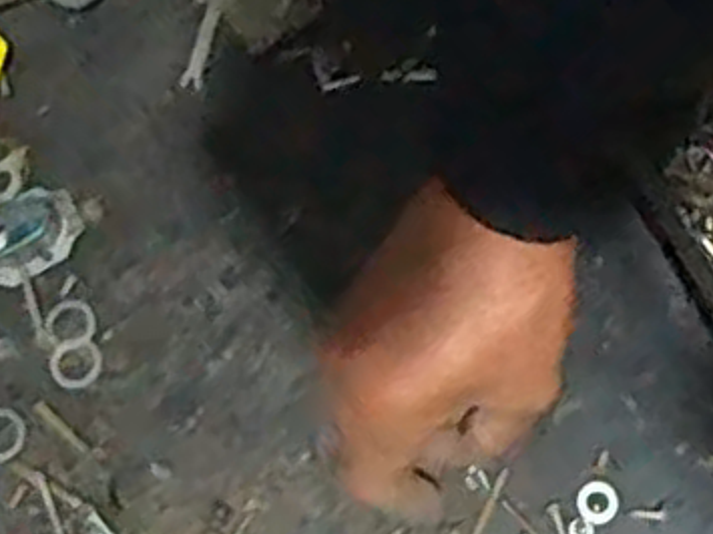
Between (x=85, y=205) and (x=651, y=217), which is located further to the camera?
(x=85, y=205)

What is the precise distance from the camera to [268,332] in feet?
1.762

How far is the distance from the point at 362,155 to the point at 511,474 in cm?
15.5

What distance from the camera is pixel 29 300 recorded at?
0.554 meters

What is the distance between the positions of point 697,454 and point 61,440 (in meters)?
0.259

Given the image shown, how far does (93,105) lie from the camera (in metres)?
0.582

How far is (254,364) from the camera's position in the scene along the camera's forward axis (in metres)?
0.534

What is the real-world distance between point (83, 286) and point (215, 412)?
83mm

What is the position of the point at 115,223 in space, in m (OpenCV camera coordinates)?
(-0.104, -0.019, 0.562)

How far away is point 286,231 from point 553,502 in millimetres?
163

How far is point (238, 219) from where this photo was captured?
0.556 metres

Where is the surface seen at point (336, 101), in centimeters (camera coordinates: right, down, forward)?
(-0.8, -7.5, 56.5)

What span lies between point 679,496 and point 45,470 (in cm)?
25.6

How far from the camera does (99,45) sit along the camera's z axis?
588mm

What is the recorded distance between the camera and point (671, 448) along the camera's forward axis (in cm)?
49.2

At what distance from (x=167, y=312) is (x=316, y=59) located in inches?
5.17

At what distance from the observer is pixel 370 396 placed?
1.369 feet

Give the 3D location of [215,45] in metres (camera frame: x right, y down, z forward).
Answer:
(-0.063, -0.102, 0.582)

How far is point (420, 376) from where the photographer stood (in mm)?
417
